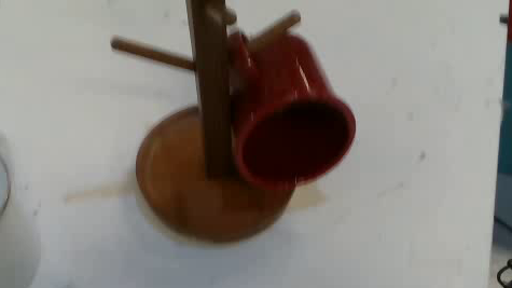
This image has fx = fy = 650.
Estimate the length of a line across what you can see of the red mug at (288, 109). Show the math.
Actual size ≈ 9.0 cm
Edge pixels: (231, 112), (347, 107)
Size in pixels = sqrt((347 - 231)^2 + (112 - 107)^2) = 116 px
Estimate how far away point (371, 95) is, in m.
0.67
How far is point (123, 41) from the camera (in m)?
0.45
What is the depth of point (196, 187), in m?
0.58
